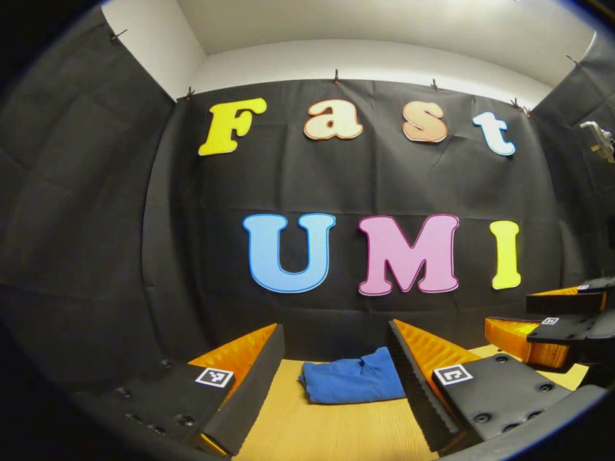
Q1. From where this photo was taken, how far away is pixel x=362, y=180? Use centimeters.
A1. 78.4

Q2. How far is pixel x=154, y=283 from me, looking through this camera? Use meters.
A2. 0.765

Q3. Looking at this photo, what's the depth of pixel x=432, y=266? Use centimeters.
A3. 69.7

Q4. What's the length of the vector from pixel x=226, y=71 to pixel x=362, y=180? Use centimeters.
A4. 109.6

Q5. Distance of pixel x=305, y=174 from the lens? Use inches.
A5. 32.5

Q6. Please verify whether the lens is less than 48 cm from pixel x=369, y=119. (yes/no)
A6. no

